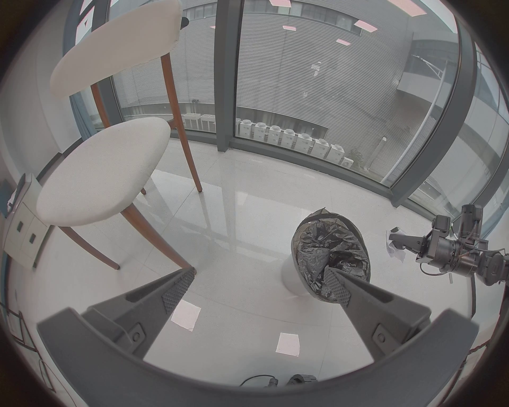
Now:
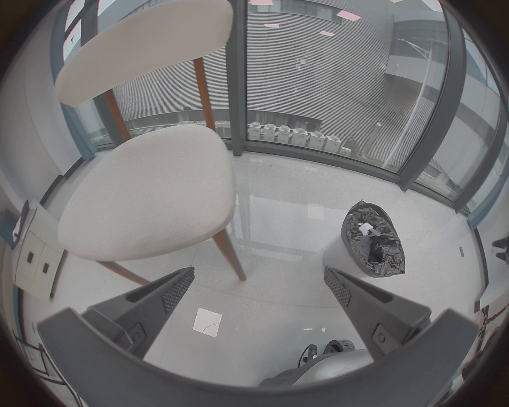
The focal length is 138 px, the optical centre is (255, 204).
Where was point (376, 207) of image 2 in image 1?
[344, 219]
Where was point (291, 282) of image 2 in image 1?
[241, 285]
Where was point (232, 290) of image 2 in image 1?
hidden
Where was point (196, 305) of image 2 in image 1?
hidden
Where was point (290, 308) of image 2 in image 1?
[235, 313]
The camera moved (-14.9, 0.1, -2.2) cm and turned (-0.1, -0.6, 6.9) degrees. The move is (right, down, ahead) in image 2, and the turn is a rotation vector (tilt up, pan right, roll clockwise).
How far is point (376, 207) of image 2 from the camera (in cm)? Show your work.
Match in image 1: (344, 219)
Lens distortion: too large to triangulate
Estimated depth ≈ 39.1 cm
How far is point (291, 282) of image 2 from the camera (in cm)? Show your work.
Match in image 1: (241, 285)
Lens distortion: too large to triangulate
Estimated depth ≈ 48.2 cm
